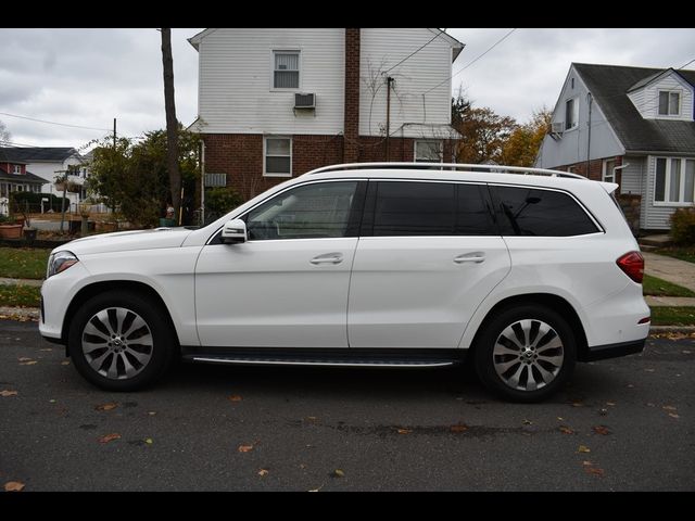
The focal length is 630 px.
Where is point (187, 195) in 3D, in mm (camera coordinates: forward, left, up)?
(20219, 5151, 2078)

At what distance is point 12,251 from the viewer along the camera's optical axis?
47.5ft

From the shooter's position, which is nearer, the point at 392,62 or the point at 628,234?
the point at 628,234

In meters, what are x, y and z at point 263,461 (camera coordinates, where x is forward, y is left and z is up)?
(3.87, 0.52, -1.24)

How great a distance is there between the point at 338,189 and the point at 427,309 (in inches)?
48.3

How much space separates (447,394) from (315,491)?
7.13 feet

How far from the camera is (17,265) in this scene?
12031 millimetres

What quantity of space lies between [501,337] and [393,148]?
15.4m

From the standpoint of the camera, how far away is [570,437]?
14.5 ft

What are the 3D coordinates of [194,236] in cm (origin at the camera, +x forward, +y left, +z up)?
(510, 124, 20)

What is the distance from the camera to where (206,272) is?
5000 millimetres

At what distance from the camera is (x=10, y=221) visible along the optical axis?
20047mm

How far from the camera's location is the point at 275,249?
16.4 feet

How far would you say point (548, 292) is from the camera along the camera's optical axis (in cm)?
500

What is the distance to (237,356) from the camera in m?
5.05

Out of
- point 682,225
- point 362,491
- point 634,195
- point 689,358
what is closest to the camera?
point 362,491

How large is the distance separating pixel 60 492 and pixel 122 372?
181cm

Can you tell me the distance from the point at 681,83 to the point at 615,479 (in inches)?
921

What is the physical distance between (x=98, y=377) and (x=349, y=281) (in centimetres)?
220

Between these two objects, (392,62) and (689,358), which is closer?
(689,358)

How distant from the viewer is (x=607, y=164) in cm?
2325

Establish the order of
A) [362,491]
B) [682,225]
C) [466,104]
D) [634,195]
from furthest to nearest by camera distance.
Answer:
[466,104] > [634,195] > [682,225] > [362,491]
